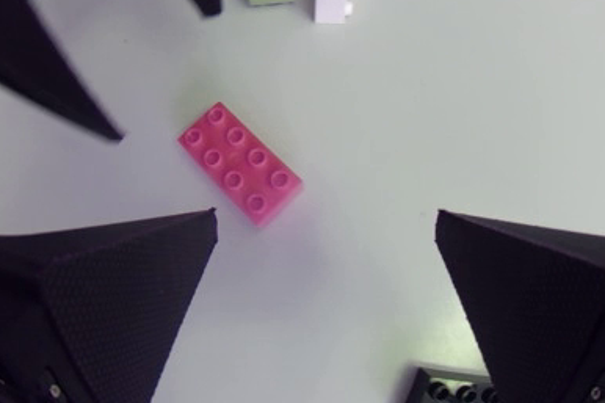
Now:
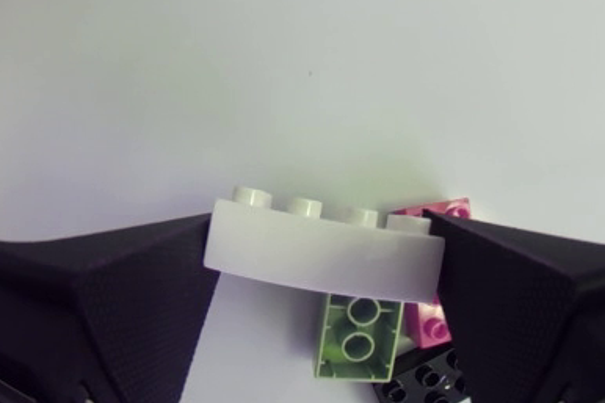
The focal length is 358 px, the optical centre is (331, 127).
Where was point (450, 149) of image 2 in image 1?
hidden
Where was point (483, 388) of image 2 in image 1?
on the gripper
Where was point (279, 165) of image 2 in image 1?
[386, 295]
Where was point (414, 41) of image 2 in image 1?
[514, 186]
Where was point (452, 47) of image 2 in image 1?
[543, 193]
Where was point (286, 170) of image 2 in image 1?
[391, 300]
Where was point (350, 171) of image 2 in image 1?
[444, 305]
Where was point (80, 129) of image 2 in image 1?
hidden
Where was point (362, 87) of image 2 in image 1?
hidden
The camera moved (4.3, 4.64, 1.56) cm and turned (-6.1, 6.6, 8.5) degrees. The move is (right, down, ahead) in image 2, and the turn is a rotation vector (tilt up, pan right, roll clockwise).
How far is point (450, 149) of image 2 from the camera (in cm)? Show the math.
Same point in image 1: hidden, so can't triangulate
Depth ≈ 17.3 cm
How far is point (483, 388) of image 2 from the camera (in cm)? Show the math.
Same point in image 1: it moves with the camera, so can't triangulate
Depth ≈ 6.9 cm
